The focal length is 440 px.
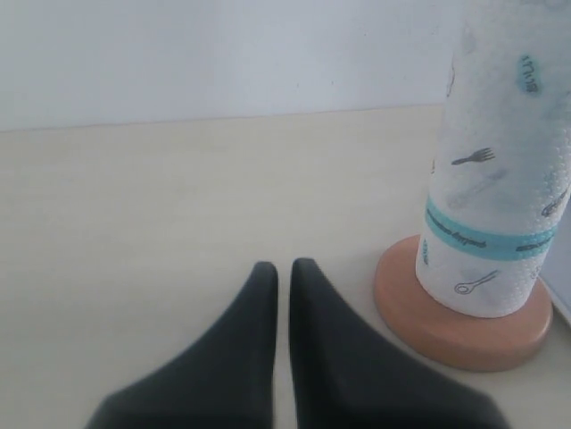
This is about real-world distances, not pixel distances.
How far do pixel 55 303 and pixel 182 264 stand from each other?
105 millimetres

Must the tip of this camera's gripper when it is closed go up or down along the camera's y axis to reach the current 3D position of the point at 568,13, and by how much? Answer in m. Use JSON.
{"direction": "up", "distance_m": 0.108}

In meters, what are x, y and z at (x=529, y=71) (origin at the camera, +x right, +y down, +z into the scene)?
(0.113, -0.056, 0.204)

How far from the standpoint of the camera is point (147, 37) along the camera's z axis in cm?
59.7

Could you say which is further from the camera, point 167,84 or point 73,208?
point 167,84

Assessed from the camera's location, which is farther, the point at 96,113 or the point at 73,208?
the point at 96,113

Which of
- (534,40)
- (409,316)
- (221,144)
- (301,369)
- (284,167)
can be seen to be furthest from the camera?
(221,144)

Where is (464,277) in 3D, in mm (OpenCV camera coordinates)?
(121, 56, 297)

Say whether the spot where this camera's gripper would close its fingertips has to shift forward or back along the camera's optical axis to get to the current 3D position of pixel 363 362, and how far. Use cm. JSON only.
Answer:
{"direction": "back", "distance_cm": 5.2}

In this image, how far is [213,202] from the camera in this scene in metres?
0.482

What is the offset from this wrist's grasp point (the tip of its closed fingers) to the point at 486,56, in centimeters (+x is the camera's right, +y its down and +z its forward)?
(9.6, -9.8, 9.4)

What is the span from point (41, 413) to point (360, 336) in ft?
0.951

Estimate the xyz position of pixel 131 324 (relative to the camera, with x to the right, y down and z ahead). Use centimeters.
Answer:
(-11.8, 10.0, 34.2)

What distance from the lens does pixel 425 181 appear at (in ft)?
1.650

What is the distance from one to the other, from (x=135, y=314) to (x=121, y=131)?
1.204 ft

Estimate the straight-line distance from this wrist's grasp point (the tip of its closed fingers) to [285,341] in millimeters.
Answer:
223

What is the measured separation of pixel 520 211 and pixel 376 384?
225mm

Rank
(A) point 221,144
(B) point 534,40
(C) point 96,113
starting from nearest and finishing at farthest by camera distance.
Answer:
(B) point 534,40 < (A) point 221,144 < (C) point 96,113

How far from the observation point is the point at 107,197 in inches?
19.50

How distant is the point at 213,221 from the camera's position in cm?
45.2

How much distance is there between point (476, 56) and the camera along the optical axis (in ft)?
0.716

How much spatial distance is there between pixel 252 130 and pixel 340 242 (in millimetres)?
275

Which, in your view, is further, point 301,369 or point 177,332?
point 177,332

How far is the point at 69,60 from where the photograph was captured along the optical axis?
60.7cm

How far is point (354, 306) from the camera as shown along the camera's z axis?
35.1 centimetres

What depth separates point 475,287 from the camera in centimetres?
29.8
